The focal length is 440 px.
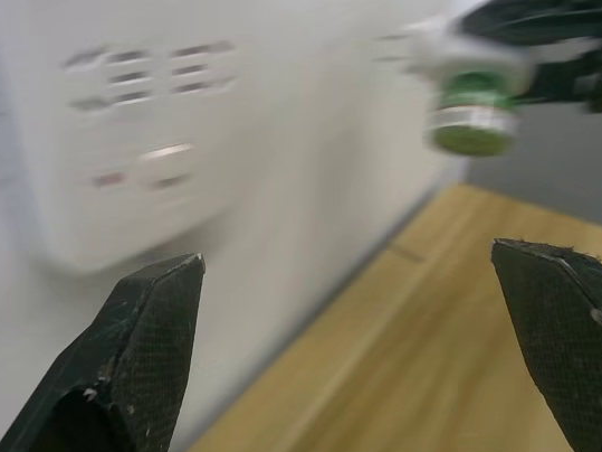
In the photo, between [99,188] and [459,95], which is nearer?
[99,188]

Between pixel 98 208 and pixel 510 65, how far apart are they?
0.197 metres

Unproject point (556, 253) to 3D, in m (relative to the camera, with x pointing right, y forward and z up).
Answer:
(0.048, 0.080, -0.005)

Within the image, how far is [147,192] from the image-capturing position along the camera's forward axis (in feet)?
0.543

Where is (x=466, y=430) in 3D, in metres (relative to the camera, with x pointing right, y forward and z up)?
(0.119, 0.308, -0.147)

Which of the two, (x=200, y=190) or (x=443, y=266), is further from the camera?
(x=443, y=266)

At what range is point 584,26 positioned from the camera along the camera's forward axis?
201 mm

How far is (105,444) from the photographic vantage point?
6.3 centimetres

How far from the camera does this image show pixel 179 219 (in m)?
0.184

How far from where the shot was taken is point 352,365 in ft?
1.186

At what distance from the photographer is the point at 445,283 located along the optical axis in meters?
0.460

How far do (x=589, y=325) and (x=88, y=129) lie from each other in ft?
0.461

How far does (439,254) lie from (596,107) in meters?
0.299

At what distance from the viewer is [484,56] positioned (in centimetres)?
21.3

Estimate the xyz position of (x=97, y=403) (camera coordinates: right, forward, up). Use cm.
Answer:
(-2.8, 6.0, -2.4)

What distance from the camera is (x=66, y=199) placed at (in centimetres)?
14.2

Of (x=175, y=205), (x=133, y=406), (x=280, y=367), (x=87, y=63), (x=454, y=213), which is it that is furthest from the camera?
(x=454, y=213)

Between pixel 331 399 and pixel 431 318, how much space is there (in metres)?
0.137

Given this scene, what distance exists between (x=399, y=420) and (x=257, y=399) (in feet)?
0.351

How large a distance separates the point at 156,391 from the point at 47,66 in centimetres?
9.8

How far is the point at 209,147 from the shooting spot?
18.2 cm

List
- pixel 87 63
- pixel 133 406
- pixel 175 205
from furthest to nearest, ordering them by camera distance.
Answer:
1. pixel 175 205
2. pixel 87 63
3. pixel 133 406

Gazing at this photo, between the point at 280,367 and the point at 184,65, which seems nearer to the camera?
the point at 184,65
